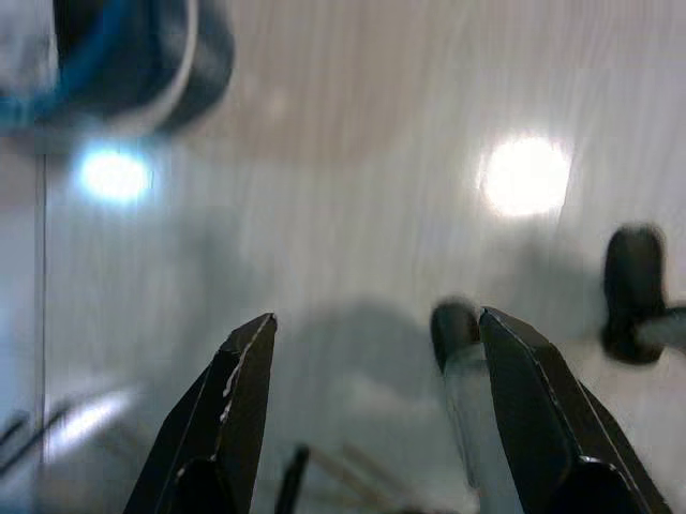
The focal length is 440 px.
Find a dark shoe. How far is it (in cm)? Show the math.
Position in the image: (635, 261)
Opposite edges: (631, 362), (637, 227)
Apparent span = sqrt((637 - 631)^2 + (362 - 227)^2) = 135 px
Physical span: about 18.5 cm
Depth = focal length * physical span / apparent span = 440 * 18.5 / 135 = 60.3 cm
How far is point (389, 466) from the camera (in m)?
0.673
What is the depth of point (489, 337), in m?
0.110
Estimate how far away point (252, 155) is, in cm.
66.2
